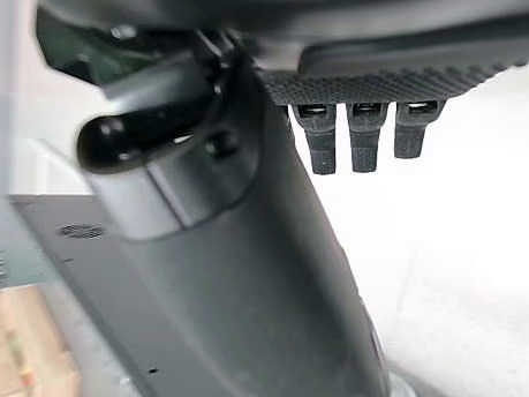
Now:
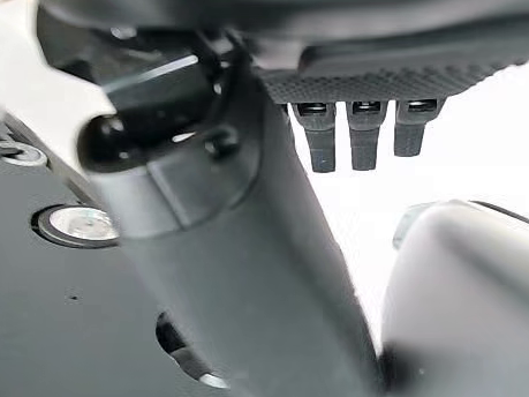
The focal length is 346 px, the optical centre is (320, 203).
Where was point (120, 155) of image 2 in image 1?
on the gripper
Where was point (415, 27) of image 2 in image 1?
on the gripper
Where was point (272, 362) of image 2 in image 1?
moved
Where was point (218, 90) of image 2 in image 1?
on the gripper
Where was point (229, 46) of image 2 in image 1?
on the gripper
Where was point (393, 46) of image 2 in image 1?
on the gripper
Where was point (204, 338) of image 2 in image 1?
on the gripper
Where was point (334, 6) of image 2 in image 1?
on the gripper
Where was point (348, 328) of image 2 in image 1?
on the gripper
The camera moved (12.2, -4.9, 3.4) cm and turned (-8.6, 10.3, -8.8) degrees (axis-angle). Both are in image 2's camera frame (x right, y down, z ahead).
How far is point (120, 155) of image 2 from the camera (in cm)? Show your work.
Match in image 1: it moves with the camera, so can't triangulate
Depth ≈ 5.6 cm
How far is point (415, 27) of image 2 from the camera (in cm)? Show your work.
Match in image 1: it moves with the camera, so can't triangulate
Depth ≈ 5.7 cm
